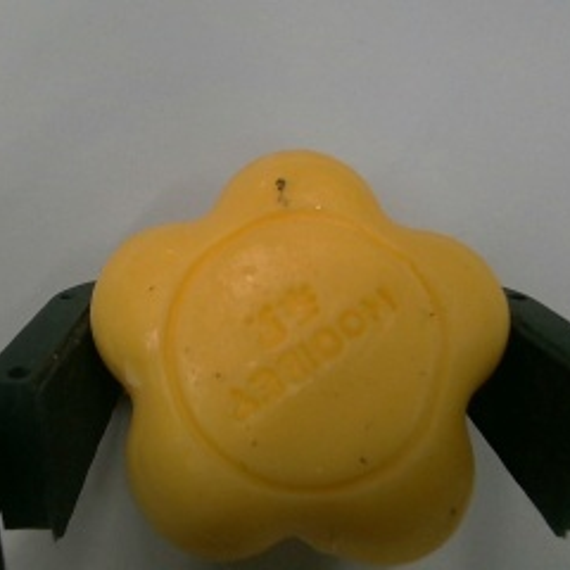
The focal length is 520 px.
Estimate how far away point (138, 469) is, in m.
0.066
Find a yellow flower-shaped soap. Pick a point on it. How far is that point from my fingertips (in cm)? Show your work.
Where the fingertips would meet: at (274, 319), depth: about 11.4 cm
Yellow flower-shaped soap: at (302, 321), depth: about 6.3 cm
Ahead = object depth - fingertip depth = 6.3 - 11.4 = -5.1 cm
Right of the fingertips: about -0.1 cm
Down from the fingertips: about -0.3 cm
Straight-line distance = sqrt(ahead^2 + right^2 + down^2) = sqrt((-5.1)^2 + (-0.1)^2 + (-0.3)^2) = 5.1 cm
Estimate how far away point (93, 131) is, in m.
0.120
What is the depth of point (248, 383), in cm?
6.2
